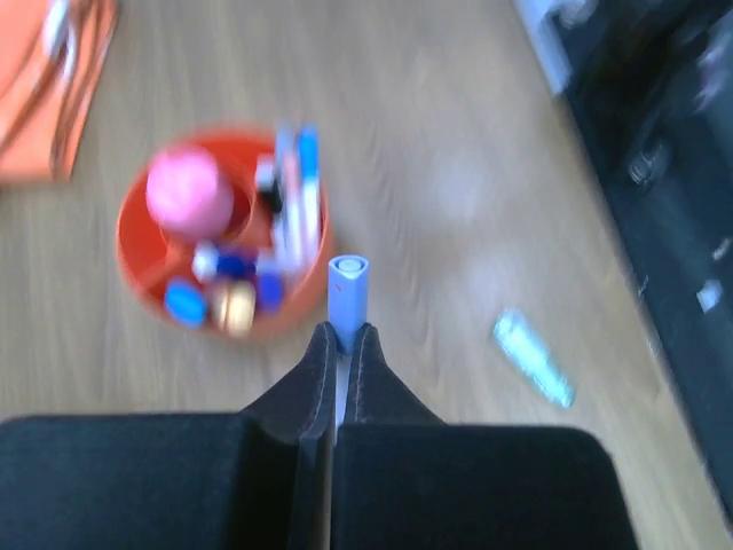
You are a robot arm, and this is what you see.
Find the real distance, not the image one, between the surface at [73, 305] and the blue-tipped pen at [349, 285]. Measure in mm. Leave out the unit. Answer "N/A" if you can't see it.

378

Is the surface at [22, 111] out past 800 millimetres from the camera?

No

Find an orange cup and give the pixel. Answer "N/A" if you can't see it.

[132, 269]

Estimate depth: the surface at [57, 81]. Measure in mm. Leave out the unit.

437

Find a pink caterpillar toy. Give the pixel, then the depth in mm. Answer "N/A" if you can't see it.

N/A

